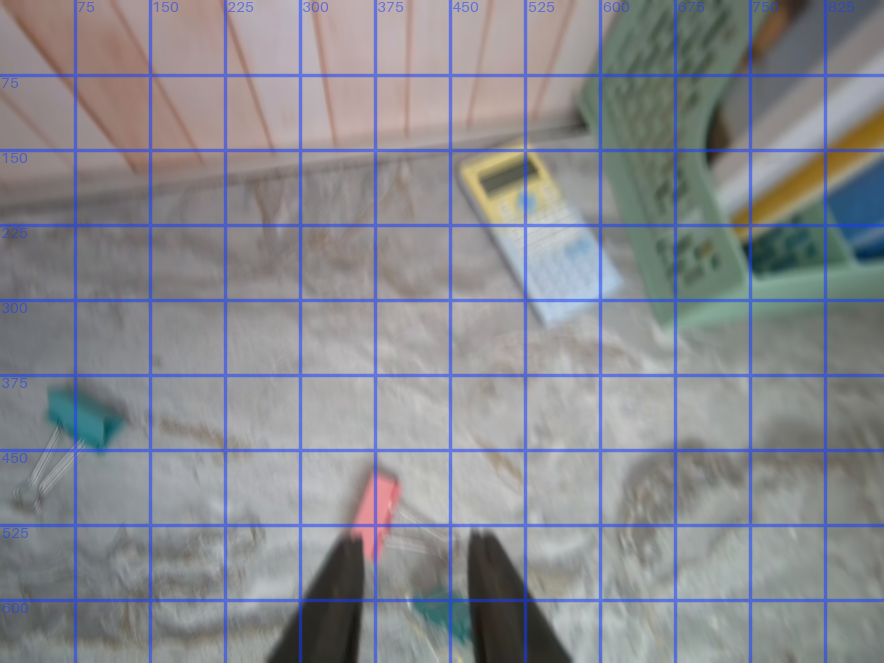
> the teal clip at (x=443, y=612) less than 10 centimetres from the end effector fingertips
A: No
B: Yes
A
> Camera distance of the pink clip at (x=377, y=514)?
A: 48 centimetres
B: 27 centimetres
B
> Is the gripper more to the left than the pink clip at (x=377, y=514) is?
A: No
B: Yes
A
